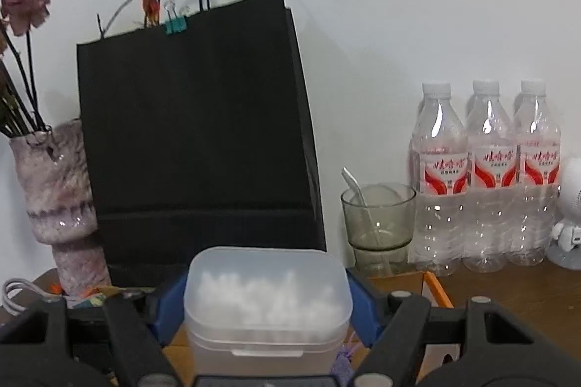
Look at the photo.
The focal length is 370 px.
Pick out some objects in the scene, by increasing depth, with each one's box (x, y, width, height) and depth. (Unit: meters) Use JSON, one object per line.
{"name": "clear plastic water bottle", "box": [509, 80, 52, 186], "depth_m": 0.335}
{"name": "teal binder clip", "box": [164, 1, 23, 34], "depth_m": 0.346}
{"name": "clear plastic water bottle", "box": [464, 80, 54, 192], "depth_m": 0.355}
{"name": "clear plastic water bottle", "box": [409, 83, 59, 193], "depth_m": 0.364}
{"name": "glass cup", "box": [341, 183, 75, 93], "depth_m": 0.394}
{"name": "marble vase", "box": [10, 119, 101, 177], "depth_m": 0.404}
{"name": "white cable", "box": [2, 278, 82, 38], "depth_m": 0.465}

